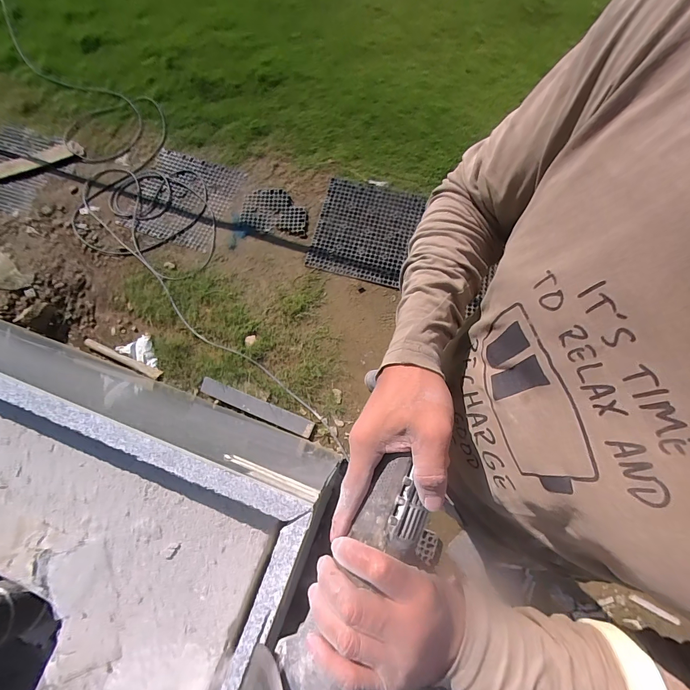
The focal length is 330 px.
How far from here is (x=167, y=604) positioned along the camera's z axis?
0.304 meters

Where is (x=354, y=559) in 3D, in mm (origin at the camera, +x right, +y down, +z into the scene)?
(7, 149, 229)

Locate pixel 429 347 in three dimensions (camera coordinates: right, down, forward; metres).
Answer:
(0.069, 0.002, 0.267)

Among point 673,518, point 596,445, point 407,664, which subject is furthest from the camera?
point 407,664

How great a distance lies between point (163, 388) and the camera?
134.8cm

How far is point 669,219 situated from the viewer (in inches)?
5.97

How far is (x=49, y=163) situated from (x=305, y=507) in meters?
2.041

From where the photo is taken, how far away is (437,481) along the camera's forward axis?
0.236m

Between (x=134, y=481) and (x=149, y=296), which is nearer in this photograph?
(x=134, y=481)

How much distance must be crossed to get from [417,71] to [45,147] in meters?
1.784

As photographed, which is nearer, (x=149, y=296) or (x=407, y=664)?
(x=407, y=664)

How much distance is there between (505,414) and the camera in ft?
0.852

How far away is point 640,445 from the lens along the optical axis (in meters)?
0.171

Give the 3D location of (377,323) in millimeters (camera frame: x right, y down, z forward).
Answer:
(146, -94, 1467)

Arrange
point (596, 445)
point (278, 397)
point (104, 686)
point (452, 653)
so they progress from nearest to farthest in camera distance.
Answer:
point (596, 445), point (452, 653), point (104, 686), point (278, 397)

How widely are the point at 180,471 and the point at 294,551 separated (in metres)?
0.120

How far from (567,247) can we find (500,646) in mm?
289

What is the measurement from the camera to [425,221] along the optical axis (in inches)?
13.52

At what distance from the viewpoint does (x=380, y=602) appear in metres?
0.224

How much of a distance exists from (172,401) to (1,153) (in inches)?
56.03

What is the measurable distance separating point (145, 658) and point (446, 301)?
41.3 cm

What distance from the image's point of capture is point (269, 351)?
1.402 meters

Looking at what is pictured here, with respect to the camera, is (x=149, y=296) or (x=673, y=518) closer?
(x=673, y=518)
